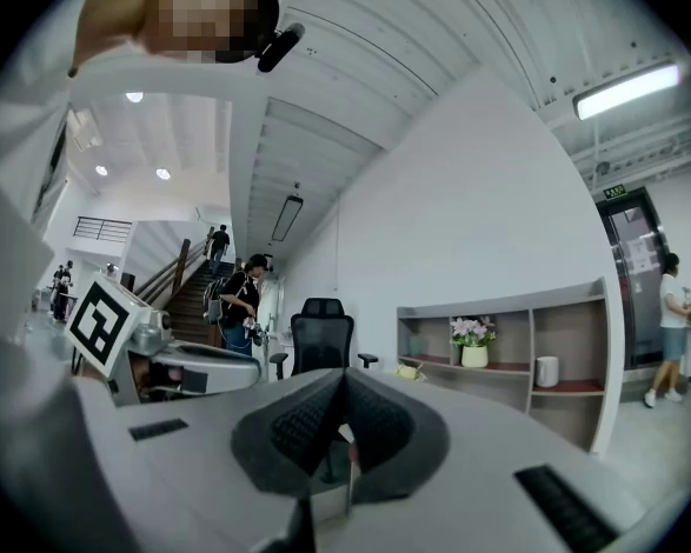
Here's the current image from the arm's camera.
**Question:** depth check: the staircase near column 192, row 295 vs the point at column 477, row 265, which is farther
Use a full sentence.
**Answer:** Between the point at column 477, row 265 and the staircase near column 192, row 295, the one that lies farther from the camera is the staircase near column 192, row 295.

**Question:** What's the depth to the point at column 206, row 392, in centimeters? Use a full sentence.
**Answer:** The depth of the point at column 206, row 392 is 12 cm.

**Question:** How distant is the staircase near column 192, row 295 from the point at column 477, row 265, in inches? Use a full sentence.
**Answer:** Going straight from the point at column 477, row 265 to the staircase near column 192, row 295 covers 190 in.

